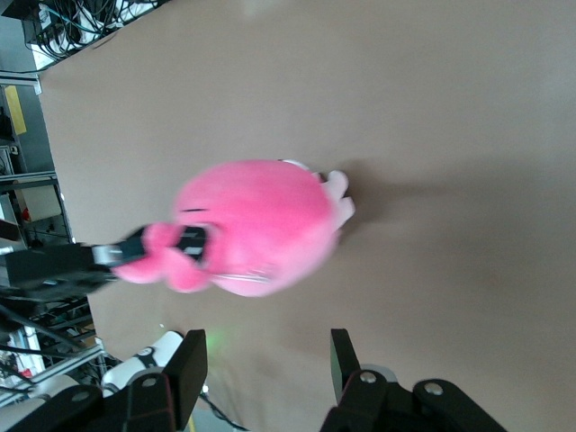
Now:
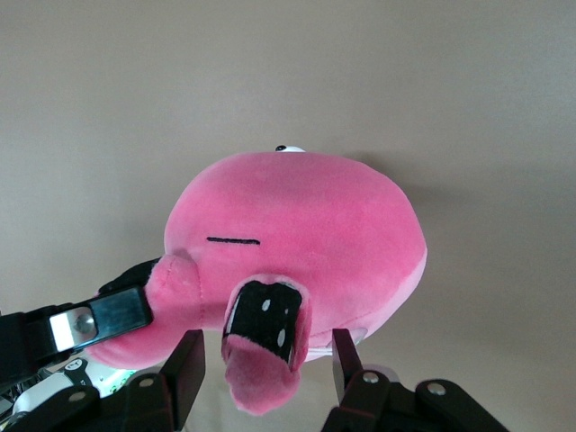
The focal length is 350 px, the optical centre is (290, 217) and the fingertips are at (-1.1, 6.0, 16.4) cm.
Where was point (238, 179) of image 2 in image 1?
[207, 177]
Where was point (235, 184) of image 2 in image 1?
[204, 179]
